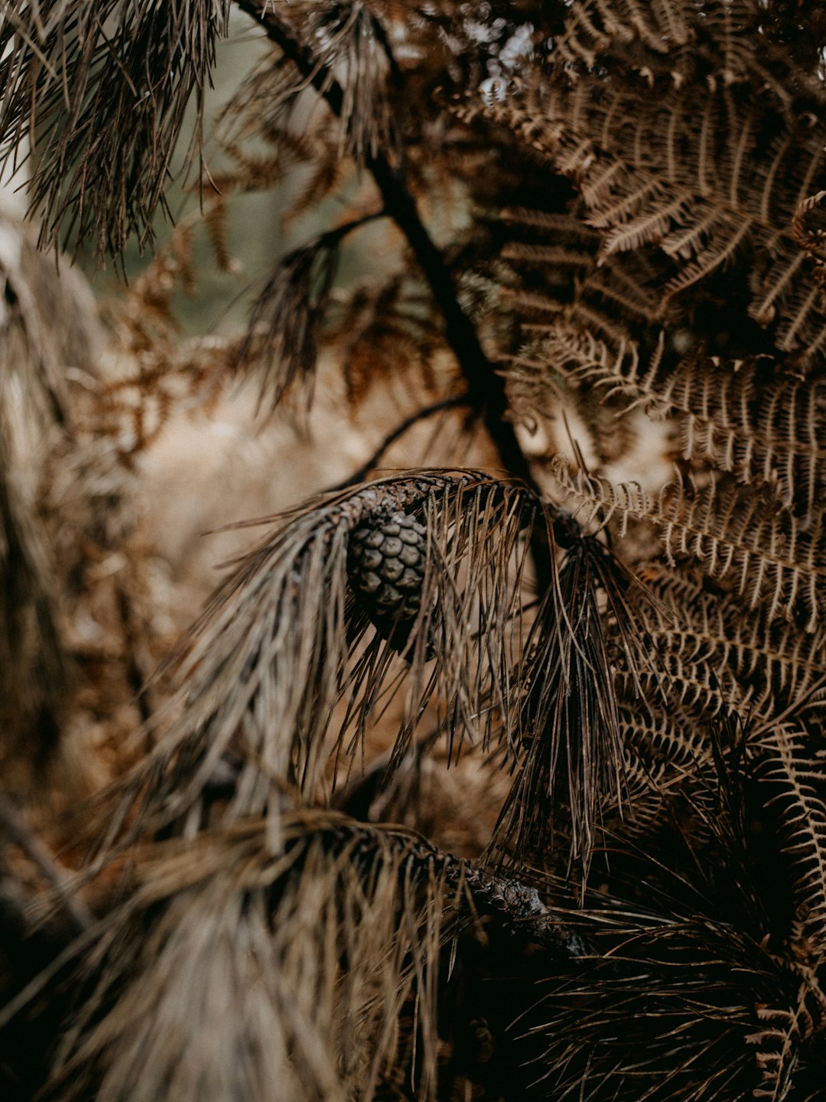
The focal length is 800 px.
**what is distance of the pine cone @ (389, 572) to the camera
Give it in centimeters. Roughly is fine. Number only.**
41

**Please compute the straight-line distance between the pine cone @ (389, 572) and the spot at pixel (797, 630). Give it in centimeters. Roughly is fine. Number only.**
28

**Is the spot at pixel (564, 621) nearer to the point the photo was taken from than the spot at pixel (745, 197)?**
Yes.

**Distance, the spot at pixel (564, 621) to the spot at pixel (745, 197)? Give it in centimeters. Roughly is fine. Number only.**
33

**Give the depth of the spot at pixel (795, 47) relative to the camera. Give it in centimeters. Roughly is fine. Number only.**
55

